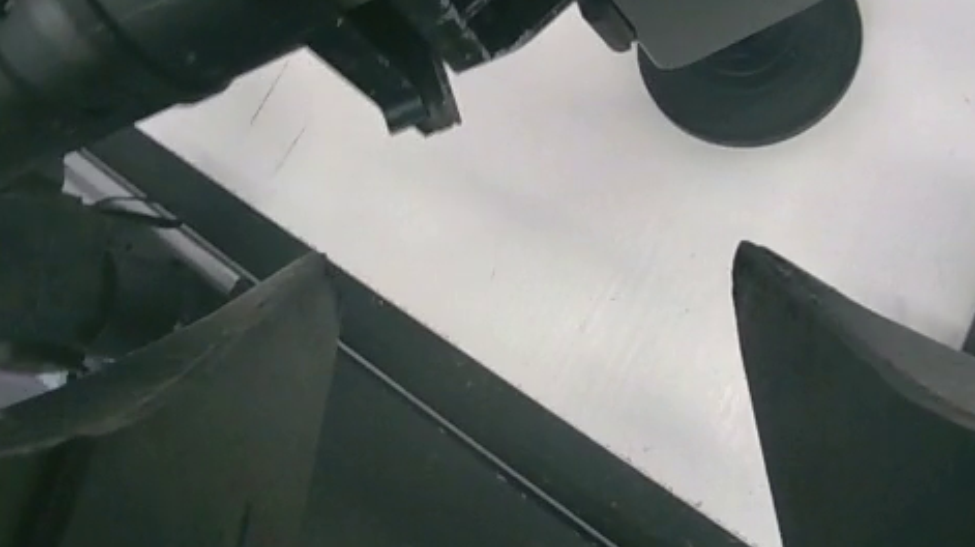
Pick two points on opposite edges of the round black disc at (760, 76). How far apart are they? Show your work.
Actual size ≈ 10.3 cm
Endpoints: (662, 112), (861, 41)
Size in the image = √((861 − 662)² + (112 − 41)²) = 211 px
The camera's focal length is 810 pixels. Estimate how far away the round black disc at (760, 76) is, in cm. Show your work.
Distance from the camera = focal length × actual size / size in the image = 810 × 10.3 / 211 = 39.5 cm
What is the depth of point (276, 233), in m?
0.495
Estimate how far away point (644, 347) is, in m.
0.394
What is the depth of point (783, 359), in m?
0.118
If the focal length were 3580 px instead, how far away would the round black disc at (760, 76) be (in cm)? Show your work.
Distance from the camera = focal length × actual size / size in the image = 3580 × 10.3 / 211 = 174.8 cm
